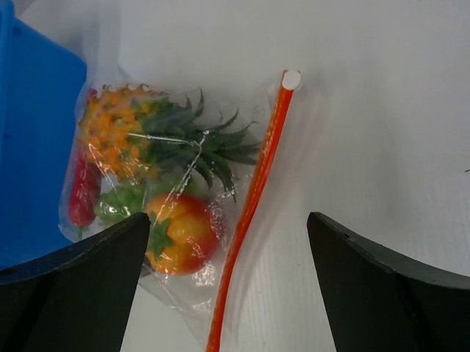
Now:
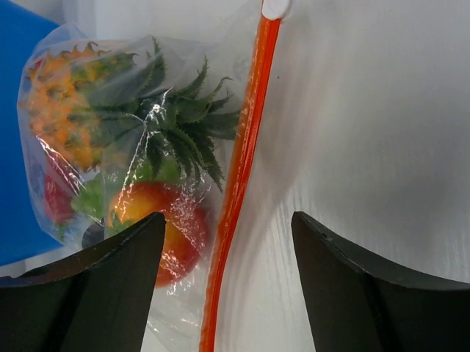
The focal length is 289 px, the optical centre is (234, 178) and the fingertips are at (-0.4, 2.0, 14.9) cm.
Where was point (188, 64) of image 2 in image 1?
[222, 109]
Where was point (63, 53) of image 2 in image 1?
[122, 91]
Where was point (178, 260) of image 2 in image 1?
[203, 251]
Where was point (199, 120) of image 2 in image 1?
[231, 148]
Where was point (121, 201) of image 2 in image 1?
[168, 202]
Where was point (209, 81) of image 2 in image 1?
[237, 122]
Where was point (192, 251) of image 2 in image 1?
[213, 245]
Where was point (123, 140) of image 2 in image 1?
[164, 159]
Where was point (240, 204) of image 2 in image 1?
[254, 210]
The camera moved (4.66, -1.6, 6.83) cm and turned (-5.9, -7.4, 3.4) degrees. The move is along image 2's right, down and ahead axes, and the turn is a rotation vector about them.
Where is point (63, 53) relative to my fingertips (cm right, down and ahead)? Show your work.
In image 1: (122, 91)
Lens distortion: small
With the camera's turn undone = (122, 91) rotated by (5.9, 7.4, -3.4) degrees = (154, 68)
Parallax in x = 154 - 63 = 91 px
Pixels from centre = 154 - 234 = -80 px
Depth = (focal length * move right - pixels from centre * move ahead) / parallax = (289 * 4.66 - (-80) * 6.83) / 91 = (1346.74 - (-546.4)) / 91 = 1893.14 / 91 = 20.8 cm
Right of the camera ~ -12.5 cm
Down from the camera ~ -9.2 cm
From the fingertips = (right, down, depth) - fingertips = (-12.5, -9.2, 20.8) - (-0.4, 2.0, 14.9) = (-12.1, -11.2, 5.9) cm
Would the fingertips close on that exact spot? no
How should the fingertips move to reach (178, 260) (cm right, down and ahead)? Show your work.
In image 1: (203, 251)
Lens distortion: small
With the camera's turn undone = (203, 251) rotated by (5.9, 7.4, -3.4) degrees = (244, 220)
Parallax in x = 244 - 178 = 66 px
Pixels from centre = 244 - 234 = 10 px
Depth = (focal length * move right - pixels from centre * move ahead) / parallax = (289 * 4.66 - 10 * 6.83) / 66 = (1346.74 - 68.3) / 66 = 1278.44 / 66 = 19.4 cm
Right of the camera = (x - centre x) * depth / focal length = (178 - 234) * 19.4 / 289 = -3.8 cm
Down from the camera = (y - centre y) * depth / focal length = (260 - 178) * 19.4 / 289 = 5.5 cm
From the fingertips = (right, down, depth) - fingertips = (-3.8, 5.5, 19.4) - (-0.4, 2.0, 14.9) = (-3.4, 3.5, 4.5) cm
Would the fingertips close on that exact spot? no
